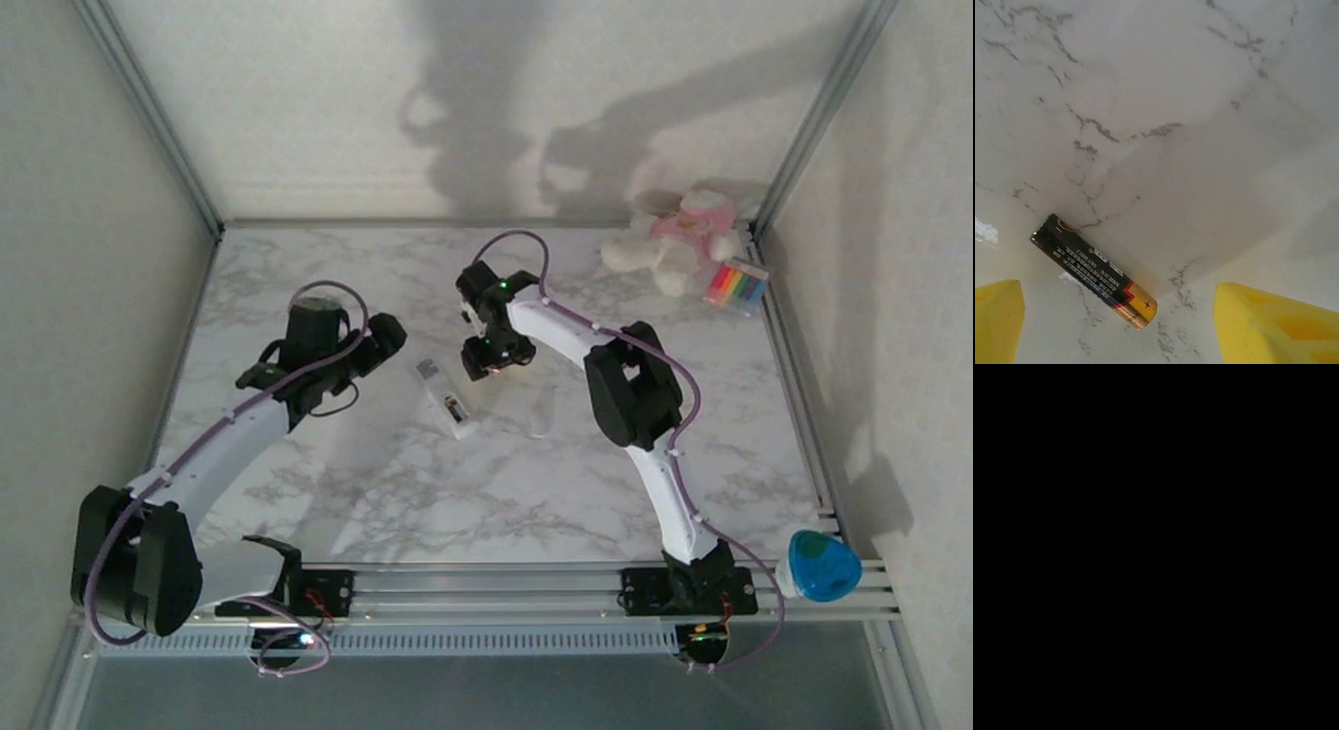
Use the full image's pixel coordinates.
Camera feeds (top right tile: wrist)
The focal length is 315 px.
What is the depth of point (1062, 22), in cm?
7.9
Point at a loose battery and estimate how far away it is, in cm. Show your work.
Location: (1094, 271)
Endpoints: (1040, 226), (1152, 319)
Size in pixels = sqrt((1152 - 1040)^2 + (319 - 226)^2) = 146 px
Real size: about 4.2 cm
Distance from the camera = focal length * real size / size in pixels = 315 * 4.2 / 146 = 9.1 cm
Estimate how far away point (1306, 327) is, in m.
0.070
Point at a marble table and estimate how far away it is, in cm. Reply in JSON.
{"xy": [1197, 93], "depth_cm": 8.2}
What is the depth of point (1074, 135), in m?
0.087
